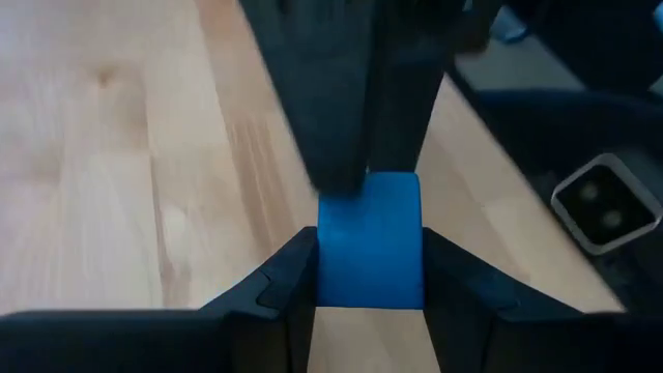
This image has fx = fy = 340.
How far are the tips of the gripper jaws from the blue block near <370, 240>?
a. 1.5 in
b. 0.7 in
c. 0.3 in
b
